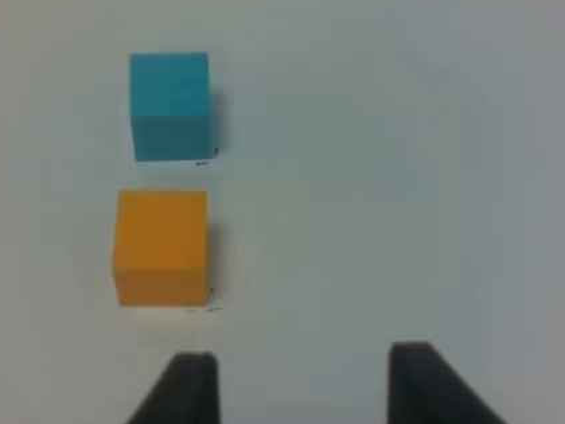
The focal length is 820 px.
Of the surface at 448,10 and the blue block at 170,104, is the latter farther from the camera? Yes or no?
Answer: No.
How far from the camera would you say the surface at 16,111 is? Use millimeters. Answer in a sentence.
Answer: Looking through the camera, the surface at 16,111 is about 446 millimetres away.
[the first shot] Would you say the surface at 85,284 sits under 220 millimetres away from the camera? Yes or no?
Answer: No.
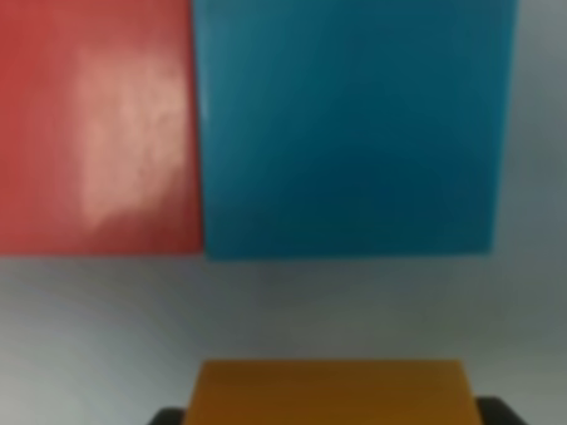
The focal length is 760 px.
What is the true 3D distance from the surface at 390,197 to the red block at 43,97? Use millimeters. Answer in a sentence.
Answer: The estimated distance from the red block at 43,97 to the surface at 390,197 is 46 millimetres.
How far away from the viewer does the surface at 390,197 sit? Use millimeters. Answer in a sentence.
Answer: The depth of the surface at 390,197 is 100 millimetres.
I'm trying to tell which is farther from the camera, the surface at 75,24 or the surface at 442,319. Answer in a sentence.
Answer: Between the surface at 75,24 and the surface at 442,319, the object deeper in the scene is the surface at 442,319.
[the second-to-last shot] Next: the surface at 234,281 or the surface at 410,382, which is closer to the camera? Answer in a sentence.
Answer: In the comparison between the surface at 234,281 and the surface at 410,382, the closer to the camera is the surface at 410,382.
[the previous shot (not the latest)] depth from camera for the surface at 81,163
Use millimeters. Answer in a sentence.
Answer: By my estimate, the surface at 81,163 is 431 millimetres from the camera.
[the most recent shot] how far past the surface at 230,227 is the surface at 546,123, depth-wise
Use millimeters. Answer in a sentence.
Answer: Along the optical axis, the surface at 546,123 is offset behind the surface at 230,227 by 50 millimetres.
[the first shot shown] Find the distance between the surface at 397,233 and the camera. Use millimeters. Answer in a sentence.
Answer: The distance from the camera to the surface at 397,233 is 423 millimetres.
